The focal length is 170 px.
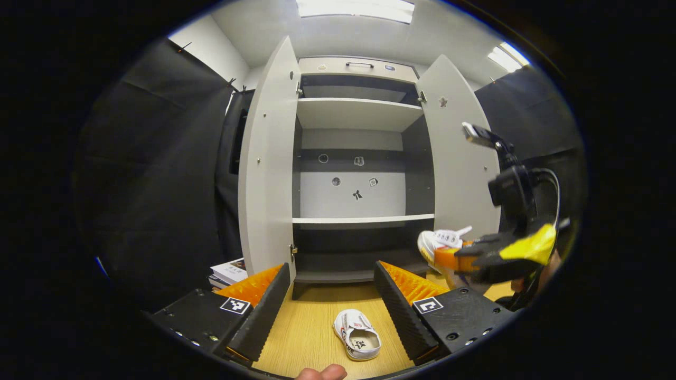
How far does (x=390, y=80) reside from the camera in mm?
520

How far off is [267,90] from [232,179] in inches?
31.21

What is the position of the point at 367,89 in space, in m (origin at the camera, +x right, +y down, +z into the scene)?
(0.137, -0.520, 0.609)

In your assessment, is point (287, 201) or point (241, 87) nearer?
point (287, 201)

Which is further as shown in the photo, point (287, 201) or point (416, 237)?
point (416, 237)

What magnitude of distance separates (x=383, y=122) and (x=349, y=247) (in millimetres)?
659

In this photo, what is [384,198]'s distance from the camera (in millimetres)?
763

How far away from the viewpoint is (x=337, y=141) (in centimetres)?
74.8

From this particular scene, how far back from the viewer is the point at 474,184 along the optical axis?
30.1 centimetres

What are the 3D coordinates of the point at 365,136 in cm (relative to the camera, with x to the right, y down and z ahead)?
(13.4, -30.3, 75.5)

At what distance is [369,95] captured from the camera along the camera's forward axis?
2.163ft

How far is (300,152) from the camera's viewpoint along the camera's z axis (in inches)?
28.02

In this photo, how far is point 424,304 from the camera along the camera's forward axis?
0.212 feet

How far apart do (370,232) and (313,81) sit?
799 millimetres

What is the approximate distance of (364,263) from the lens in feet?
1.825

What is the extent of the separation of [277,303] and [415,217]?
0.472m

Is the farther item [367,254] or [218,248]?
[218,248]
